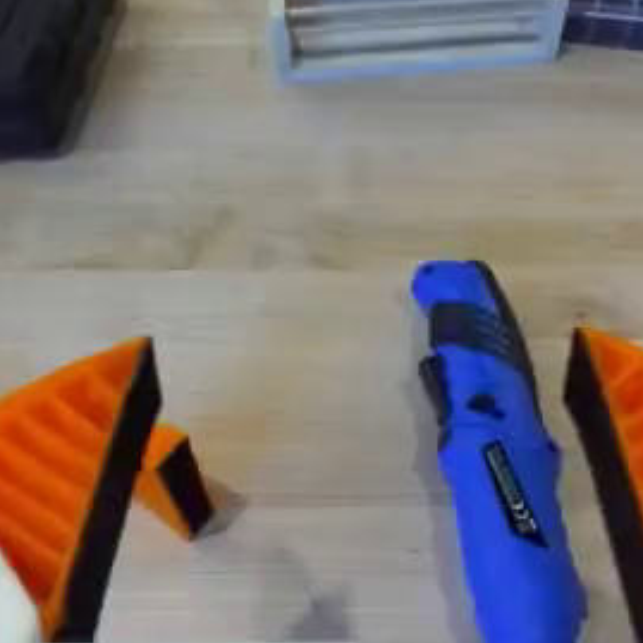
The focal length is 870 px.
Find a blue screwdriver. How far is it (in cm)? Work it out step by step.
Position in the image: (498, 450)
Opposite edges: (455, 511), (555, 489)
Size in pixels = sqrt((555 - 455)^2 + (511 - 489)^2) = 102 px
Physical size: about 4.5 cm
Depth = focal length * physical size / size in pixels = 870 * 4.5 / 102 = 38.4 cm
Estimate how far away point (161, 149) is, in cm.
53.4
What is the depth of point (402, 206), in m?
0.513
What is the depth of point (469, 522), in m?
0.375
